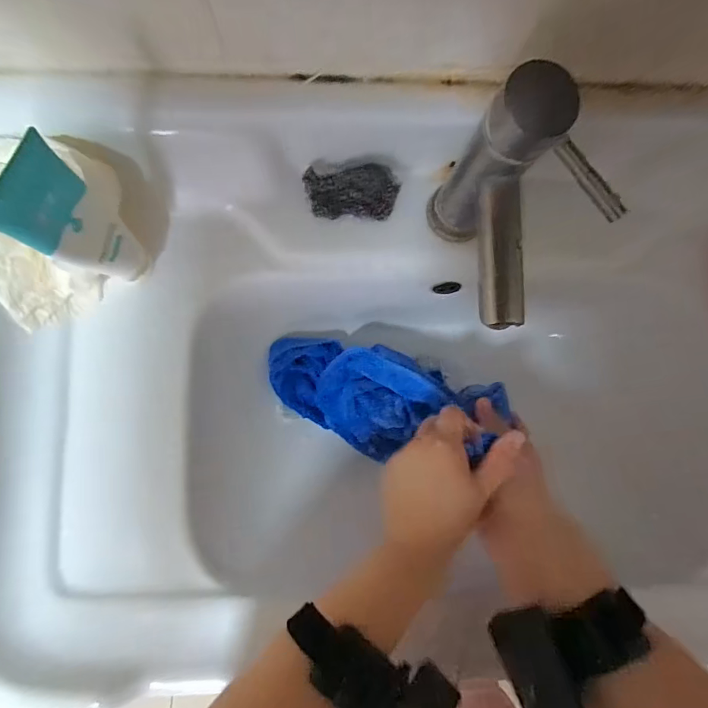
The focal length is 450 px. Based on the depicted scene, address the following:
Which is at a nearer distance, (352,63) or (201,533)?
(352,63)

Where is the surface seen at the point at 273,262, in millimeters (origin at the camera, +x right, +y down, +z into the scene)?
(-77, -87, 430)

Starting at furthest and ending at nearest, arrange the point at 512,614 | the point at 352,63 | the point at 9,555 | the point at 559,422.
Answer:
1. the point at 559,422
2. the point at 9,555
3. the point at 352,63
4. the point at 512,614

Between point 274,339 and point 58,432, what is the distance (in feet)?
0.675

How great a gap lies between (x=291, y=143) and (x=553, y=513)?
0.361m

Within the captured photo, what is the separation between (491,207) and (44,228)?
0.949 ft

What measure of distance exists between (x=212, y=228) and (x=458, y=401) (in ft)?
0.887

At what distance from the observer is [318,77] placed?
333 mm

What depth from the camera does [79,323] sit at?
15.78 inches

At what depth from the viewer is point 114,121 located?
348 millimetres

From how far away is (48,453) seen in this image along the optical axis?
387 millimetres

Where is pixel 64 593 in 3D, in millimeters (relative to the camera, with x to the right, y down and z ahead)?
(-242, 201, 380)

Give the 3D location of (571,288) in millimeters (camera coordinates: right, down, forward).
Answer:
(229, -69, 477)

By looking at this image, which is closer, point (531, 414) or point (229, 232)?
point (229, 232)

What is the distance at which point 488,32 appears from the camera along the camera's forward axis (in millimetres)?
302

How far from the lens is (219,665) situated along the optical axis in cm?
37.2

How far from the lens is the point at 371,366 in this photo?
1.520 ft

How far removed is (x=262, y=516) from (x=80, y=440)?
0.580 ft

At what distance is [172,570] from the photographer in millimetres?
401

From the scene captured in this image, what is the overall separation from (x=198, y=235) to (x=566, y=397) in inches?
16.08

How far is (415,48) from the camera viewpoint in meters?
0.313

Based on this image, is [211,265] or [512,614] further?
[211,265]

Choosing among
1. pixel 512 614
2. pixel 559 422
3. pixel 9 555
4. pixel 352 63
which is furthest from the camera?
pixel 559 422
